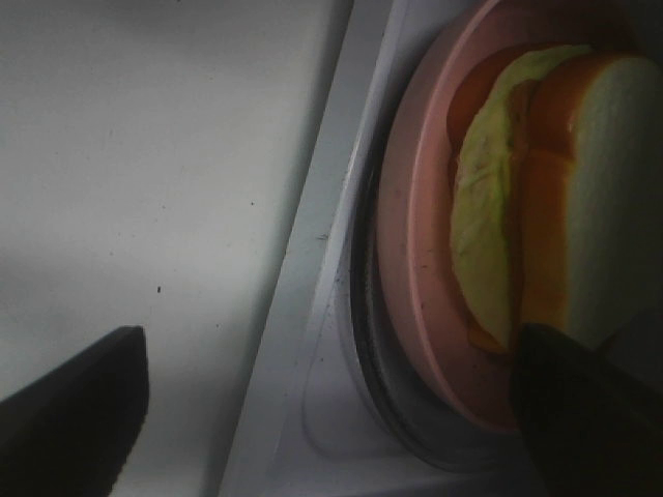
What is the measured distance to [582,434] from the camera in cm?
9.3

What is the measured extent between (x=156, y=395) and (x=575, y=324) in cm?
18.4

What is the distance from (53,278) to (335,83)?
0.466 feet

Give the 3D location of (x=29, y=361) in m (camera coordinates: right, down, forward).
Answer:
(-0.111, 0.050, 0.193)

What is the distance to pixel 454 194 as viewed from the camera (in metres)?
0.223

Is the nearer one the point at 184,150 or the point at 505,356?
the point at 184,150

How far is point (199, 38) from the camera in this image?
0.215 m

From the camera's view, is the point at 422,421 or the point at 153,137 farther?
the point at 422,421

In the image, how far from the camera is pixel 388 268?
20.4cm

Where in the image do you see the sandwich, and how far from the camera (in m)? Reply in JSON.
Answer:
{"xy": [580, 186], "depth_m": 0.216}

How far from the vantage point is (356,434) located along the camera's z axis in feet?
0.789

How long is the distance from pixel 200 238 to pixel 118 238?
0.034 meters

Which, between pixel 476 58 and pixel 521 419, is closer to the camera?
pixel 521 419

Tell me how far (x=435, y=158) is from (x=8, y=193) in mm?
162

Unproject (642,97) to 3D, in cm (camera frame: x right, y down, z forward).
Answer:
(13.9, -5.8, 23.3)

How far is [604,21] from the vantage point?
0.250m

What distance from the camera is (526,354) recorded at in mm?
113

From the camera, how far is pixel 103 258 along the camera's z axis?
203 millimetres
